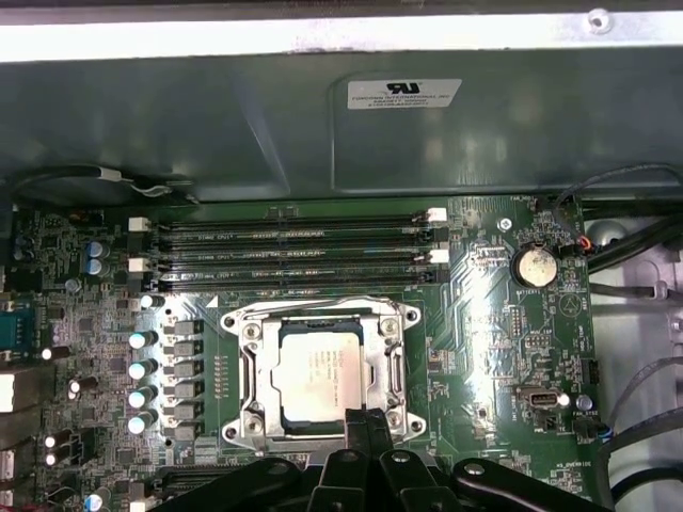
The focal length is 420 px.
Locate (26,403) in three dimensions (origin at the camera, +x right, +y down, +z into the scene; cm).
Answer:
(-14.7, 6.7, 19.5)

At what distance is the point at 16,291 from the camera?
7.93 inches

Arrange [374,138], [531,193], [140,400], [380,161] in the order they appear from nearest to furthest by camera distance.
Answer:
[374,138] < [380,161] < [140,400] < [531,193]

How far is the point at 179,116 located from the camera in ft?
0.42

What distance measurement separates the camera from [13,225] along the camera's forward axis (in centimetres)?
22.1

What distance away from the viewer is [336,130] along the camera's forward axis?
5.57 inches

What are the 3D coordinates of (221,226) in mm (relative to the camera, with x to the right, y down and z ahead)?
(-63, -18, 221)

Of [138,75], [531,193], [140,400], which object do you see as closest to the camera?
[138,75]

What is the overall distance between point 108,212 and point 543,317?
0.24 m

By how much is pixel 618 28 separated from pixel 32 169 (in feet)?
0.64

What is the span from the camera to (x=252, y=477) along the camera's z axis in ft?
0.33

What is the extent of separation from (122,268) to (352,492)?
181mm

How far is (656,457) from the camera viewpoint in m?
0.23

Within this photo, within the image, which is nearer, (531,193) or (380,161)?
(380,161)

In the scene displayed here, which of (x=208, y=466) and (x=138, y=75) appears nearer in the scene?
(x=138, y=75)

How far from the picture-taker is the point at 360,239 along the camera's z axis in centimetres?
22.1

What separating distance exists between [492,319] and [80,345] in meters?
0.21

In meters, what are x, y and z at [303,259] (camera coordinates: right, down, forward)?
(-0.020, -0.001, 0.219)

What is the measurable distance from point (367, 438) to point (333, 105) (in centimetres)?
10.2

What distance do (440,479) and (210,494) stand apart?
0.182 feet

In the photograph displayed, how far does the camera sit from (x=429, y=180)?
206 millimetres

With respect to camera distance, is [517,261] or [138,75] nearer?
[138,75]

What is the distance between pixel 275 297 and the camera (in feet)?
0.72
